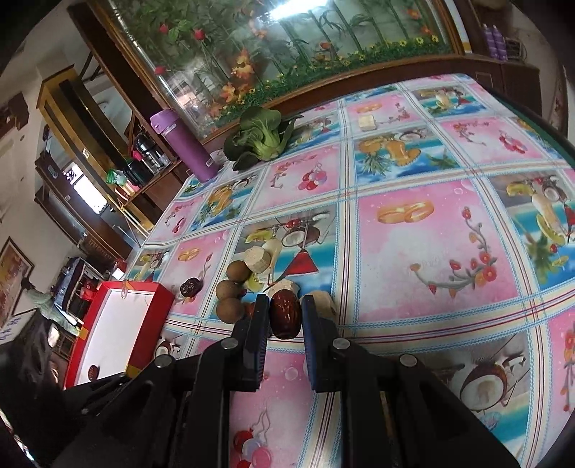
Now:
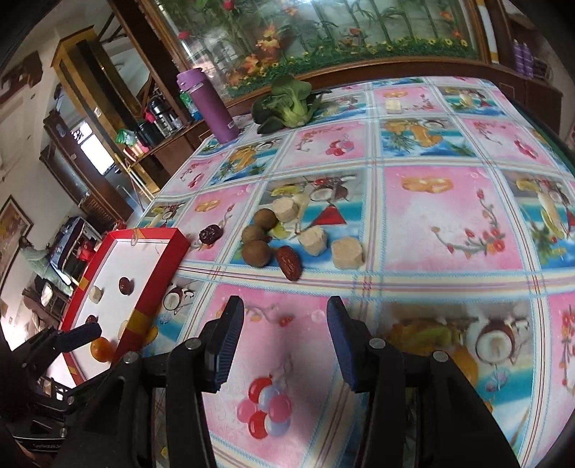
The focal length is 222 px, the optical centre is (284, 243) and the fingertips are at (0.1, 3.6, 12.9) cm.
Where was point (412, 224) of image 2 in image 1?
[388, 264]
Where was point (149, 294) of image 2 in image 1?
[140, 350]
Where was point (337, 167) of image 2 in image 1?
[310, 204]
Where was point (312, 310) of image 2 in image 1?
[286, 368]
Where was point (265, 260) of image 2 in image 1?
[238, 317]
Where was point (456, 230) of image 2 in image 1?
[439, 264]
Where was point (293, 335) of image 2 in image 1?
[269, 392]
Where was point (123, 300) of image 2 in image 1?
[119, 351]
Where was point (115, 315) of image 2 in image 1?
[114, 365]
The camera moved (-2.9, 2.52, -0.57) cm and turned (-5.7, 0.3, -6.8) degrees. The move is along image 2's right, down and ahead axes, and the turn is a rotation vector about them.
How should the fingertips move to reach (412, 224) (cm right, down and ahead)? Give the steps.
Match in image 1: (388, 264)
Lens distortion: too large to triangulate
Estimated depth ≈ 16.0 cm
Right of the camera ≈ 10.4 cm
Down from the camera ≈ -1.6 cm
From the fingertips = (right, down, depth) - fingertips = (10.4, -1.6, 16.0) - (0.1, 3.6, 12.9) = (10.3, -5.2, 3.1) cm
Between the fingers? no
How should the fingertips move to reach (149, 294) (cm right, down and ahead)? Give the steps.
Match in image 1: (140, 350)
Lens distortion: too large to triangulate
Estimated depth ≈ 20.6 cm
Right of the camera ≈ -14.9 cm
Down from the camera ≈ 5.6 cm
From the fingertips = (right, down, depth) - fingertips = (-14.9, 5.6, 20.6) - (0.1, 3.6, 12.9) = (-15.0, 2.0, 7.7) cm
Between the fingers? no
